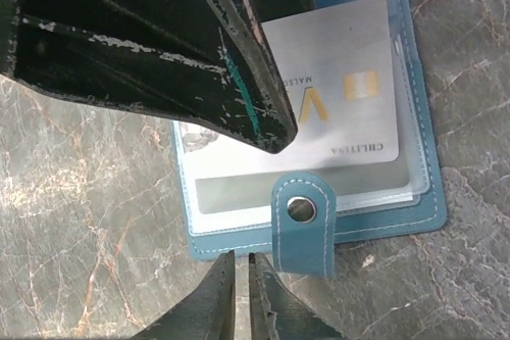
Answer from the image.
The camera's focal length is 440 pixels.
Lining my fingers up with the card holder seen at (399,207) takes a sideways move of 6 cm right.
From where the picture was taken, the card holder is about 15 cm away.
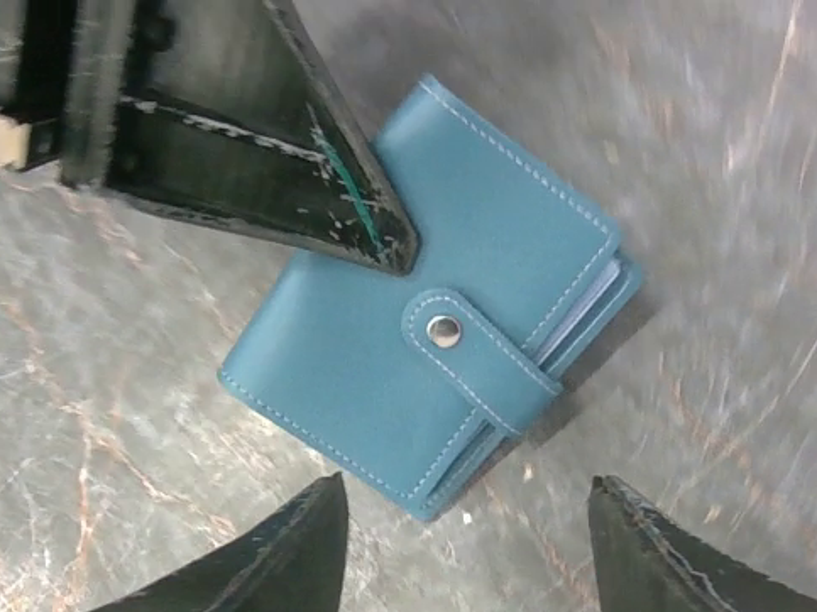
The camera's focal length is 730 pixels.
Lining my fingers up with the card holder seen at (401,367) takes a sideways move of 2 cm left.
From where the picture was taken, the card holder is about 21 cm away.
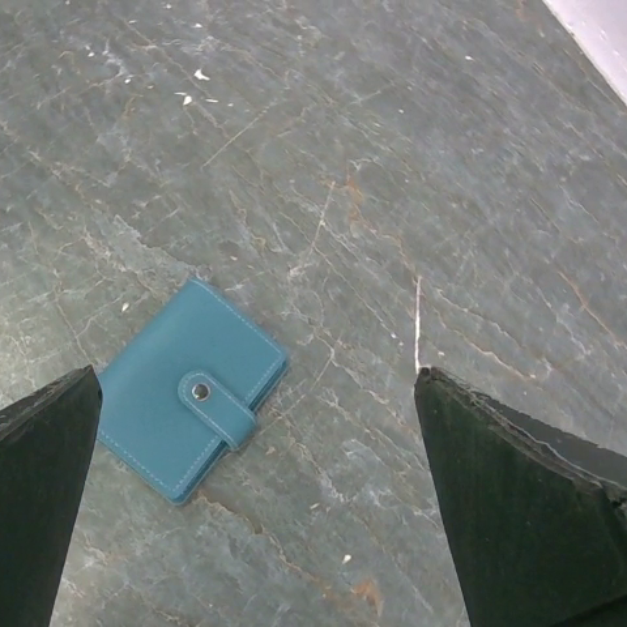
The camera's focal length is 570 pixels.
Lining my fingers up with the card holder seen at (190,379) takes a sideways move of 4 cm left.
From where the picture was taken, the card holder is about 30 cm away.
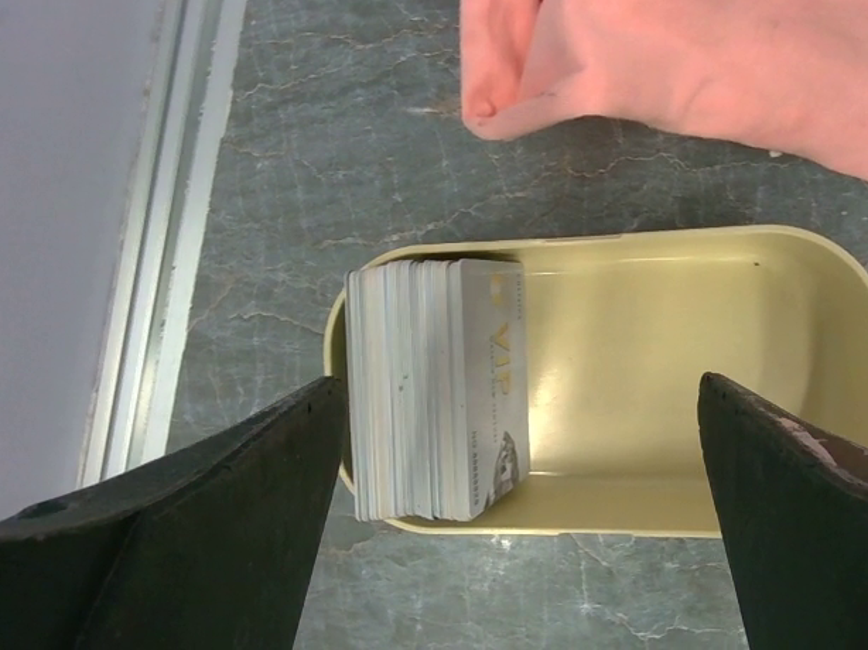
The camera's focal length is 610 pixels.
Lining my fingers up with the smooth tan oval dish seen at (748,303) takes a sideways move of 9 cm right.
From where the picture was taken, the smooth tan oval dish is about 23 cm away.
